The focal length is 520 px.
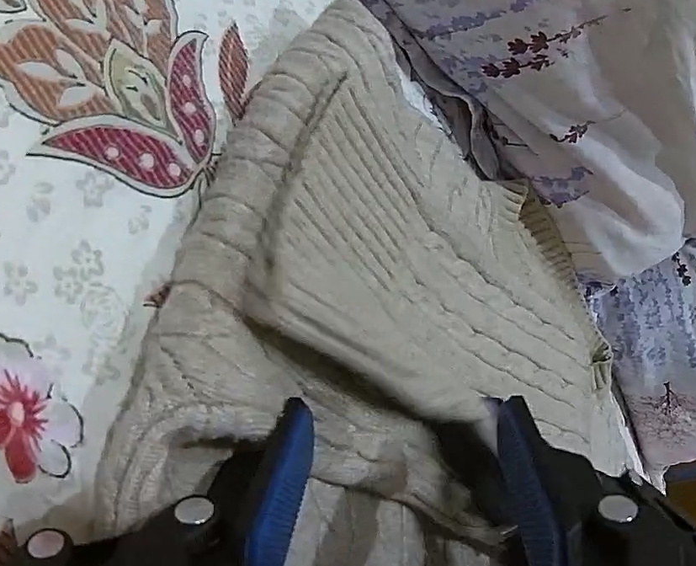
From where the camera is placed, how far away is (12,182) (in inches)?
3.46

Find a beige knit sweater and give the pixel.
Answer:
(410, 276)

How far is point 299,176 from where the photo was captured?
13.9 cm

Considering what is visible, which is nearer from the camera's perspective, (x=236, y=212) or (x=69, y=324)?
(x=69, y=324)

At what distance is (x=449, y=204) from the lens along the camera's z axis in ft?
0.745

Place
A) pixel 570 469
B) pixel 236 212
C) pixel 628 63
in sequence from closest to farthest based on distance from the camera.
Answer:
pixel 570 469 < pixel 236 212 < pixel 628 63

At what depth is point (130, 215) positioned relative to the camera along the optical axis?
111mm

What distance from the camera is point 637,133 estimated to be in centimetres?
24.5

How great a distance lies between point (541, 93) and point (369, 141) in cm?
11.9

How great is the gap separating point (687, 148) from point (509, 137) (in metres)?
0.110

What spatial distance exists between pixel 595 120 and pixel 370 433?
0.669 ft

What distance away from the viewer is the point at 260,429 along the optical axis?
0.362 feet

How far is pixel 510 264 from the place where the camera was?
0.891ft

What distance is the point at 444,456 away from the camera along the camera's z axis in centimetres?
15.7

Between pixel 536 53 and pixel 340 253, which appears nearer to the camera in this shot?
pixel 340 253

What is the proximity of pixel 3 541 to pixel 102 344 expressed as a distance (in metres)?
0.046

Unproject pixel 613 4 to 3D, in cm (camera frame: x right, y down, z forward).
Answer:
(11.7, -12.8, 18.7)

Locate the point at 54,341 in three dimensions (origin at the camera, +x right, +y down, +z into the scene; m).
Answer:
(-0.058, 0.011, 0.090)
